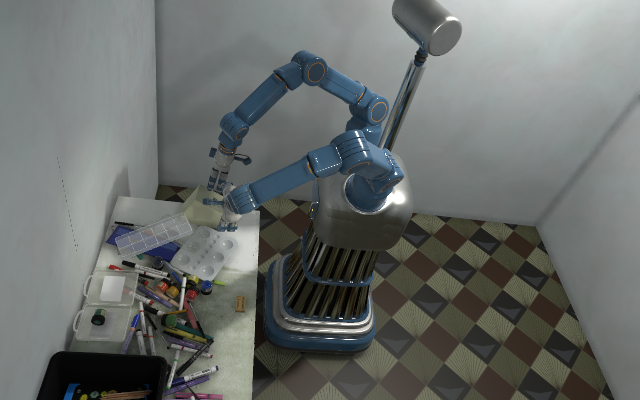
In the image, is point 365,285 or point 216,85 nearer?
point 365,285

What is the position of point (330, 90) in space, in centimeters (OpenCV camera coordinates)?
(3.5, -36.6, 167.9)

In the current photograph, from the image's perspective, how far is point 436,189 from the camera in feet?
10.090

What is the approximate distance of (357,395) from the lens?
229.9cm

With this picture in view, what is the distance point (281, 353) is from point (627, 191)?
1.978 metres

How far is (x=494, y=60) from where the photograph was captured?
2.442 metres

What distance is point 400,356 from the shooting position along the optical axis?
97.84 inches

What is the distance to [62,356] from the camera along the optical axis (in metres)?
1.283

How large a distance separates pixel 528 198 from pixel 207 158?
78.57 inches

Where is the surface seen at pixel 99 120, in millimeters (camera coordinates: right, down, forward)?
(-653, -235, 1486)

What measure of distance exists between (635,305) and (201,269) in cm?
216.8

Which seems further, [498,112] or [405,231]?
[405,231]

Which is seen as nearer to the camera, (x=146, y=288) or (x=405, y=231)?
(x=146, y=288)

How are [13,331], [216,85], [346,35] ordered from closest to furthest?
[13,331] < [346,35] < [216,85]

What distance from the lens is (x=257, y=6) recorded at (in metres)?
2.189

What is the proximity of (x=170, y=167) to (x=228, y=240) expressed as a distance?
1.228m

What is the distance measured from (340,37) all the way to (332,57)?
0.108 m

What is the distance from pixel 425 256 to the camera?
298.2 cm

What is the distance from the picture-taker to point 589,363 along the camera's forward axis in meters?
2.699

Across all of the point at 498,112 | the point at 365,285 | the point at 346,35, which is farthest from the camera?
the point at 498,112

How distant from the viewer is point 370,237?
1.862m

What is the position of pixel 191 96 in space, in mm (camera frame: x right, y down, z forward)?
(-642, -517, 2505)

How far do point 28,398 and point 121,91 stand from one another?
1.010m
